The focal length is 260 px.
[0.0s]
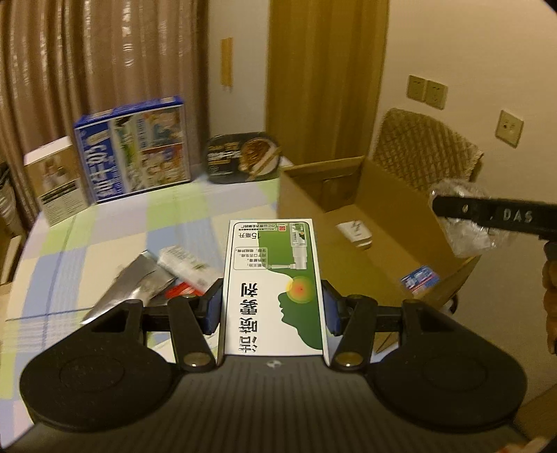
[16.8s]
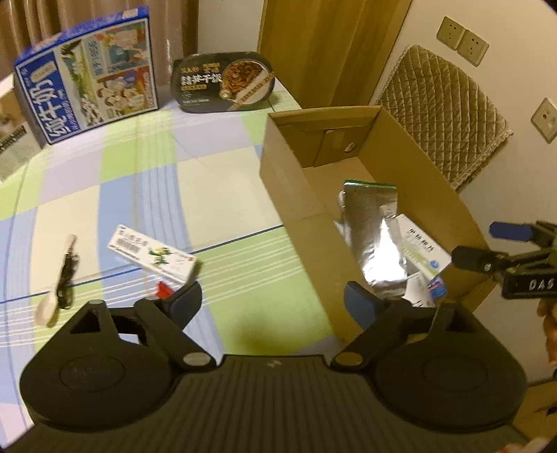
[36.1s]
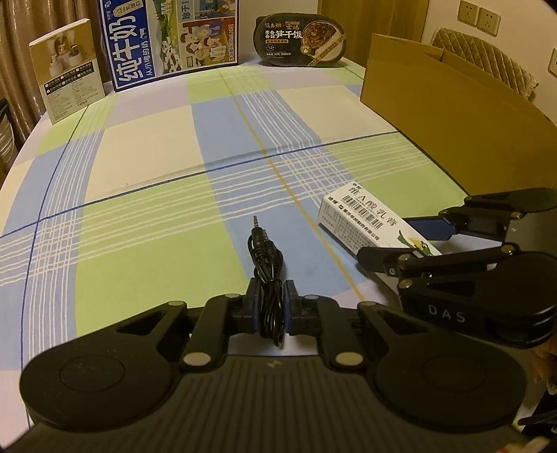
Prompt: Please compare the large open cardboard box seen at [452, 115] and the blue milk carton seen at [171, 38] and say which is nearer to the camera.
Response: The large open cardboard box is closest.

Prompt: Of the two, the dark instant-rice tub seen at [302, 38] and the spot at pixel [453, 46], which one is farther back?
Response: the spot at pixel [453, 46]

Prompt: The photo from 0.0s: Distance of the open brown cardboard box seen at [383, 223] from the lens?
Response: It's 20.9 inches away.

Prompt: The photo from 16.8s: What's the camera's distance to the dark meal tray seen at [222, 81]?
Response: 15.4 inches, roughly.

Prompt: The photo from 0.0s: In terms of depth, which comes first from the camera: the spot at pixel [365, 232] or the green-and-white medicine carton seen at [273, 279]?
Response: Pretty sure it's the green-and-white medicine carton seen at [273, 279].

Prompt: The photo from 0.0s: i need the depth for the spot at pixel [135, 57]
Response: 38.8 inches, roughly.

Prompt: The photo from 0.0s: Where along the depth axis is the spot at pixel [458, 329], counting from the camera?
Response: Approximately 2.6 inches.

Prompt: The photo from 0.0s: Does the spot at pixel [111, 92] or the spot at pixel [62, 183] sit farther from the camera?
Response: The spot at pixel [111, 92].

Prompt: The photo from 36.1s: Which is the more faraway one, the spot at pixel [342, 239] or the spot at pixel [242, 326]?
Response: Farther: the spot at pixel [342, 239]

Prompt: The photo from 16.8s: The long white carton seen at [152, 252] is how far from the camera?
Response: About 11.4 inches.

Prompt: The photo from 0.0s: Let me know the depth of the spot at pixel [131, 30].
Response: The spot at pixel [131, 30] sits about 34.9 inches away.

